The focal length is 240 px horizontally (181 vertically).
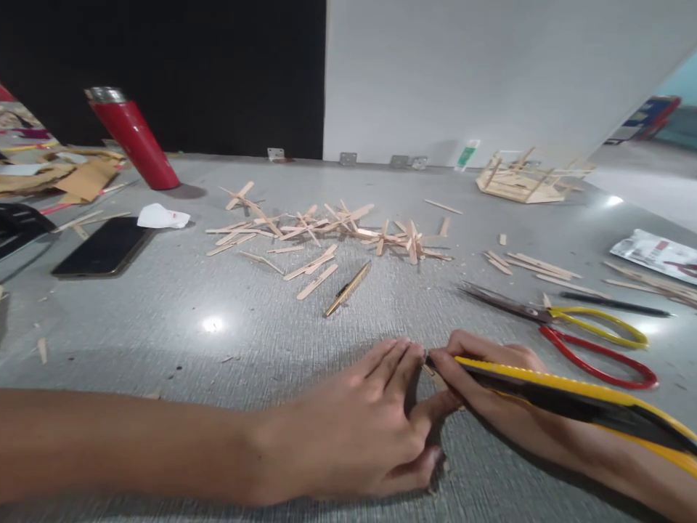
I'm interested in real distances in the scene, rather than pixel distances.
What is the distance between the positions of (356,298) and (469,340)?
0.453ft

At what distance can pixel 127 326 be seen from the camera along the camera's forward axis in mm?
247

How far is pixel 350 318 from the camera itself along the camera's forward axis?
0.285 meters

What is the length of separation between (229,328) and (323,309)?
11.0cm

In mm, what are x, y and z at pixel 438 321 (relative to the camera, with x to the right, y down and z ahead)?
(107, 96, 295)

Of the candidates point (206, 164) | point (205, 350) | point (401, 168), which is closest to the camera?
point (205, 350)

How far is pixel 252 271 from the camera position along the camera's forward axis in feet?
1.078

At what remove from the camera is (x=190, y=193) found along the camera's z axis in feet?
1.598

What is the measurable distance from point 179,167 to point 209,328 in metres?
0.615

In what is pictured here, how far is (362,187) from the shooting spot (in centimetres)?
58.2

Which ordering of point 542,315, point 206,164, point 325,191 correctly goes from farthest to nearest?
1. point 206,164
2. point 325,191
3. point 542,315

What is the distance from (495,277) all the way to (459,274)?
0.053 m

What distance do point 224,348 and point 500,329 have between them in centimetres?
31.6

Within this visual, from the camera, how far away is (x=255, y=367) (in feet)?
0.752

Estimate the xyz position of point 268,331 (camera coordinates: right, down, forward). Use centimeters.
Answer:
(-9.1, 10.5, 26.1)

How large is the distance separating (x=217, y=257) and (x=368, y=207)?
27.0cm

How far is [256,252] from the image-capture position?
361 mm

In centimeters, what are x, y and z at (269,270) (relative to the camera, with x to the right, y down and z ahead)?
(-11.5, 1.7, 33.3)

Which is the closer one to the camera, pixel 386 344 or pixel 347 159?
pixel 386 344

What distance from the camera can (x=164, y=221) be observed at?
14.66 inches

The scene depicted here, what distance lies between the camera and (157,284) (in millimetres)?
295

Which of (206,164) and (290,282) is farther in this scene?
(206,164)

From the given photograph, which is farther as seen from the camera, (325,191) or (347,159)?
(347,159)
